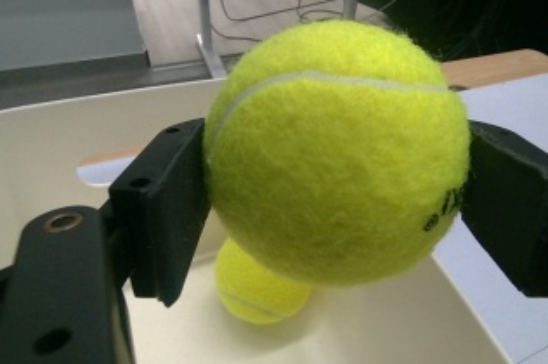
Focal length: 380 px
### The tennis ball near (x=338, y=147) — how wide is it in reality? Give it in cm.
6.7

